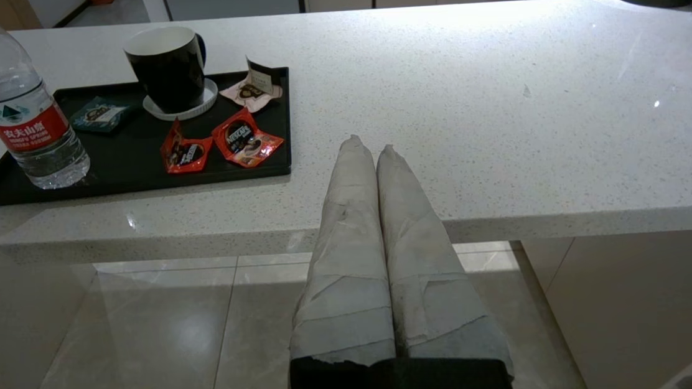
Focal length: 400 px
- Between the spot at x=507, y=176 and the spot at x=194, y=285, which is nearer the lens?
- The spot at x=507, y=176
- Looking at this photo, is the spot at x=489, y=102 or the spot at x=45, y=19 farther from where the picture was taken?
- The spot at x=45, y=19
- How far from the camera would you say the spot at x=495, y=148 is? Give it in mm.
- 469 millimeters
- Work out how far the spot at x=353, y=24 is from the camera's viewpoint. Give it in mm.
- 752 millimeters
